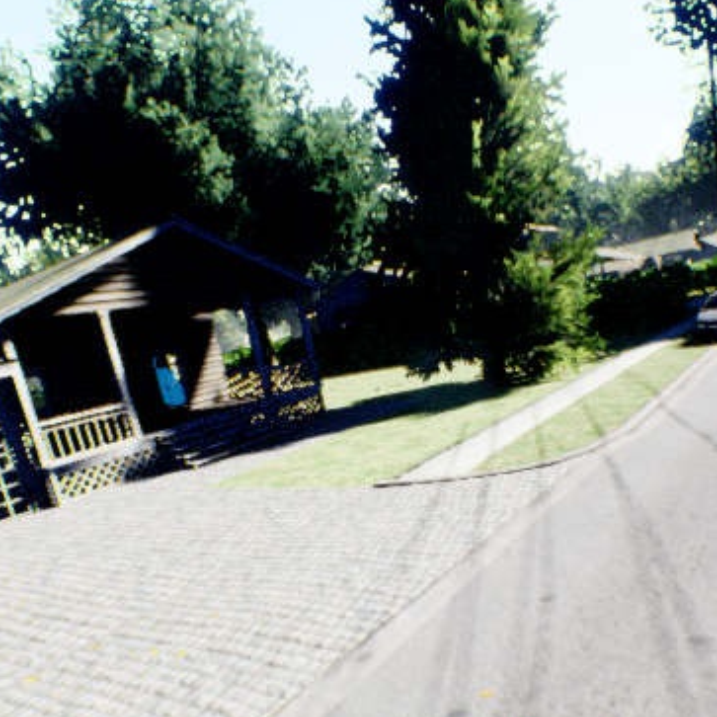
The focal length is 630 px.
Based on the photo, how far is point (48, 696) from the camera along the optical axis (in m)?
5.70

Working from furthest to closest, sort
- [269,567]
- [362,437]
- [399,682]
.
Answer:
[362,437], [269,567], [399,682]

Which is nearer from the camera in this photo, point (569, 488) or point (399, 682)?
point (399, 682)

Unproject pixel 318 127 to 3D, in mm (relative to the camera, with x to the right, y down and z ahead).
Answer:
(-1819, -11335, 34858)

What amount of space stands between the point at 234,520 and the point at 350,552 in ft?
12.2

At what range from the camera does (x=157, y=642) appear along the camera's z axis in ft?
20.8

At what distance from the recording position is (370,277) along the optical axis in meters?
44.8

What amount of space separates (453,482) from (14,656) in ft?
20.8

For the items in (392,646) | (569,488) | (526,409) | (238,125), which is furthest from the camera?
(238,125)

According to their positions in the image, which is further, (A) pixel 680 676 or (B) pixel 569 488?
(B) pixel 569 488

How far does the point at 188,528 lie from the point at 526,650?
7.61 m

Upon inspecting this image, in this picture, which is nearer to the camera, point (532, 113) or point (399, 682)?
point (399, 682)

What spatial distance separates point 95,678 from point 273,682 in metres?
2.00

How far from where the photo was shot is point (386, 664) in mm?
4932

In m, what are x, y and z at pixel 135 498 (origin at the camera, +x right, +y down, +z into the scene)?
(-5.09, 3.34, 14.65)

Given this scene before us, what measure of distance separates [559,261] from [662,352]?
4566 millimetres

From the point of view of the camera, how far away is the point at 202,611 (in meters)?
6.94

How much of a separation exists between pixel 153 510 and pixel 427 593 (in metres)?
8.45

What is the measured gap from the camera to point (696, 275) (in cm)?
5555

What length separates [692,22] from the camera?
49.1 meters

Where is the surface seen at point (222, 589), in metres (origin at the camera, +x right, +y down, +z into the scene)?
(-1.66, 2.86, 7.52)

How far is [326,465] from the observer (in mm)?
13957

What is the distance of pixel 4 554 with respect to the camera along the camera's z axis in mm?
11885
